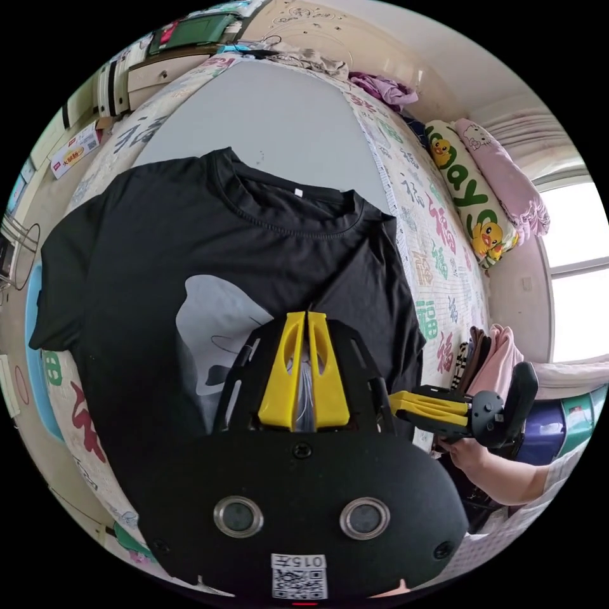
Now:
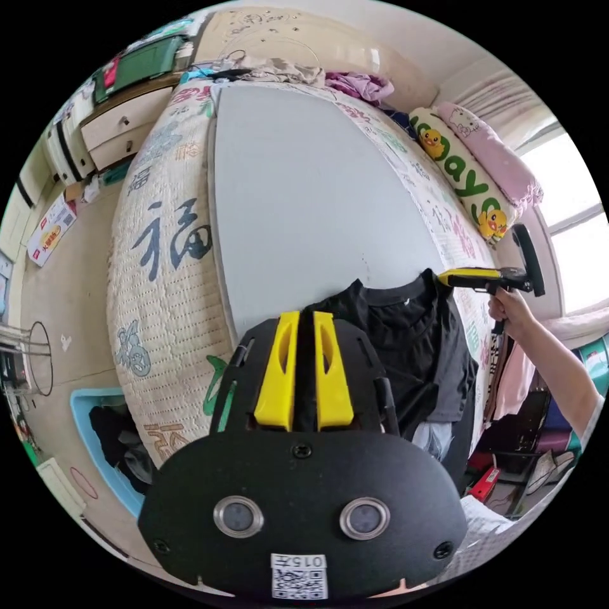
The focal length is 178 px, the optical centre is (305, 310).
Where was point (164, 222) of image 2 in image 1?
[140, 127]
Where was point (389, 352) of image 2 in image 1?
[244, 220]
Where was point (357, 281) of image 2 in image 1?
[229, 148]
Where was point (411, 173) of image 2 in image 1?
[393, 152]
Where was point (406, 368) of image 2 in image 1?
[266, 253]
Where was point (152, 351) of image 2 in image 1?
[88, 190]
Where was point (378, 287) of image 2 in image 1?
[265, 172]
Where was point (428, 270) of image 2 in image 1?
[352, 191]
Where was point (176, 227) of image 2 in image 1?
[144, 129]
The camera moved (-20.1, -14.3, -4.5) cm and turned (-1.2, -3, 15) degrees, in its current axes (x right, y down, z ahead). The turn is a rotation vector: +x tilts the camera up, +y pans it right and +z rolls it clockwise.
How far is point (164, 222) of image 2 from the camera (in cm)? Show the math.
In image 1: (140, 127)
Lens distortion: too large to triangulate
Depth by eye ≈ 17.4 cm
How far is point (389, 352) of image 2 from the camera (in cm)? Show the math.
In image 1: (244, 220)
Lens distortion: too large to triangulate
Depth by eye ≈ 22.7 cm
